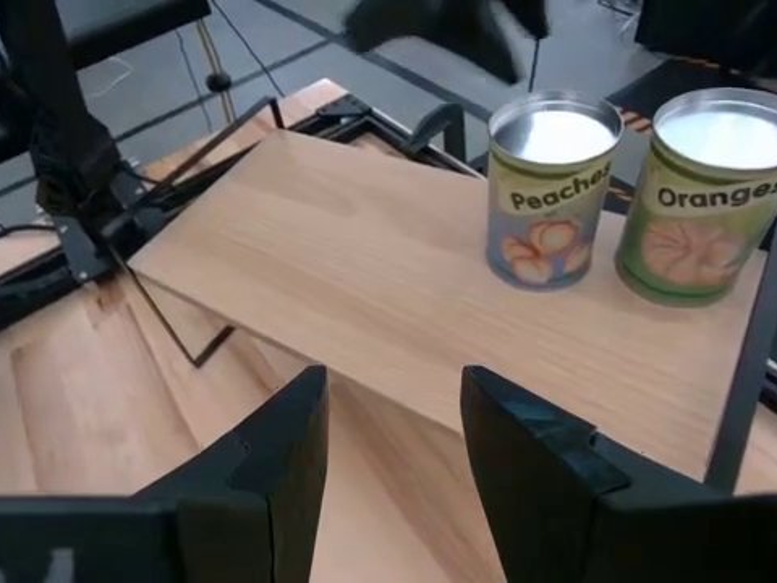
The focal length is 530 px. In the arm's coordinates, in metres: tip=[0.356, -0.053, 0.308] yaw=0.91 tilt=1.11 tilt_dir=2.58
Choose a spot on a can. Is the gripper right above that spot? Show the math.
Can: pixel (735, 138)
Where the gripper would land: below the image
Error right in the image ~ 0.159 m
Error up in the image ~ 0.160 m
Image right, in the arm's axes = (cos(yaw), sin(yaw)) = (cos(0.91), sin(0.91)) = (0.614, 0.790)
Image up, in the arm's axes = (-sin(yaw), cos(yaw)) = (-0.790, 0.614)
Move = error right * image right + error up * image up = 0.159 * (0.614, 0.790) + 0.160 * (-0.790, 0.614) = (-0.029, 0.224) m
Goal = tip + move = (0.356, -0.053) + (-0.029, 0.224) = (0.327, 0.171) m
Distance to move = sqrt((-0.029)**2 + 0.224**2) = 0.226 m
Lined up (within 0.02 m)? 0.226 >= 0.02, so no
